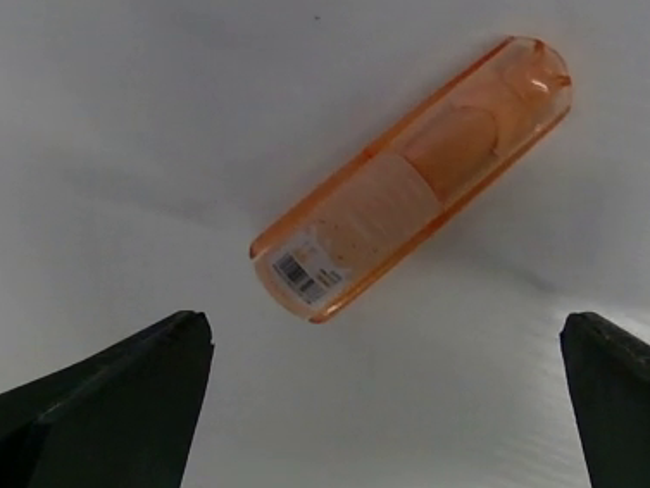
Operator: Is it the case that the orange marker @ (x=412, y=178) lies farther from the camera than the surface at (x=250, y=326)? Answer yes or no.
Robot: no
Operator: From the camera, how far is the surface at (x=438, y=397)? Round it. Reply in plain English.
Robot: Somewhere near 18 cm.
Operator: Does the surface at (x=21, y=119) fall at a range of less than 40 cm from the camera? Answer yes or no.
Robot: yes
Operator: Roughly how far is the orange marker @ (x=412, y=178) from the surface at (x=45, y=204) in the actual scene? Round it. Reply in plain English.
Robot: The distance is about 11 cm.
Operator: Estimate how far from the lens the surface at (x=12, y=199) is. Round it. Reply in plain English.
Robot: The camera is 20 cm from the surface at (x=12, y=199).
Operator: For this image, determine the depth of the surface at (x=45, y=204). Round it. Reply in plain English.
Robot: It's about 20 cm away.
